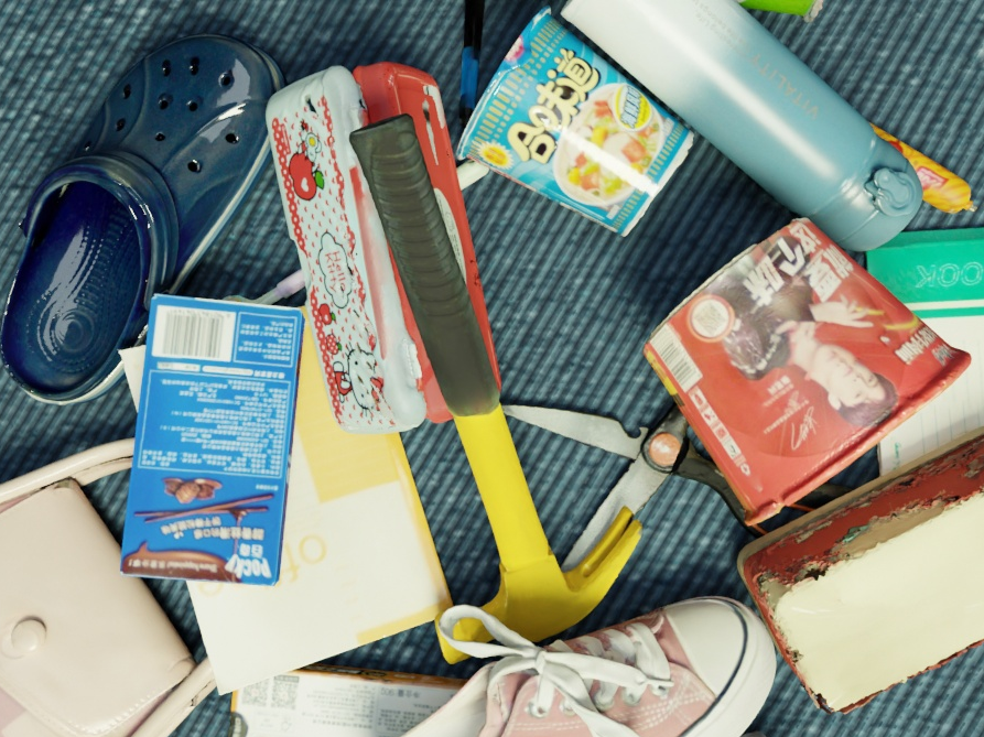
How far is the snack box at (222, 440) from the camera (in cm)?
56.8
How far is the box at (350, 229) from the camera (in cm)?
57.9
